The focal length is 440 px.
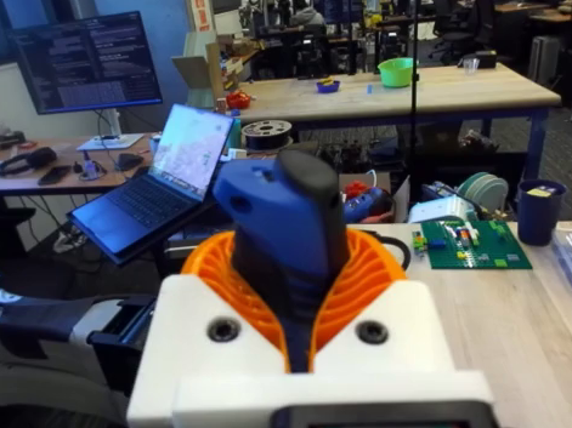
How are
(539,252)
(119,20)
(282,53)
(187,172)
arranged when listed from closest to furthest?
(539,252), (187,172), (119,20), (282,53)

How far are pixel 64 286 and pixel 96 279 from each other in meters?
0.70

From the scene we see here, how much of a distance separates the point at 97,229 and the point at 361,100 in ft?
4.93

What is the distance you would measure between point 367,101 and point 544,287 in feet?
5.23

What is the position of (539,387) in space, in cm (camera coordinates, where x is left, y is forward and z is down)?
(-29.5, 52.1, 20.2)

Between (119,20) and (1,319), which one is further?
(119,20)

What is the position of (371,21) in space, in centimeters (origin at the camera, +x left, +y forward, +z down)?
(-77.2, 401.5, -176.1)

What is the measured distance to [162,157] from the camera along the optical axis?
1235 millimetres

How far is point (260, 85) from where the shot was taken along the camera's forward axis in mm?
2660

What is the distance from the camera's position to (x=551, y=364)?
54.6 cm

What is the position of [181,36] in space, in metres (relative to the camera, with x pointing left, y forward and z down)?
(0.600, 2.532, -1.020)

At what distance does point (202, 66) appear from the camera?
7.157 feet

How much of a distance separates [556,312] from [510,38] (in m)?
4.64

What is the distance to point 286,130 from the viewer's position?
1.65 meters

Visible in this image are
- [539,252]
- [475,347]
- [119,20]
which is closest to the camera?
[475,347]

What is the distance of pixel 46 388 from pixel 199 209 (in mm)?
669

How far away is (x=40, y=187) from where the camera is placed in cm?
161.1

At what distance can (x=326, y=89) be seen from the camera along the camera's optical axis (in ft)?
7.63

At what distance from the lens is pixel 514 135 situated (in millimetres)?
3347

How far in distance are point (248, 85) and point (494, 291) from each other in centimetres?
228.0

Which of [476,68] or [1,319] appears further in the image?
[476,68]

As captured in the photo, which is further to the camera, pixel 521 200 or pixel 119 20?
pixel 119 20

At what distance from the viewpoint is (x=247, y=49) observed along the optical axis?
3602 mm
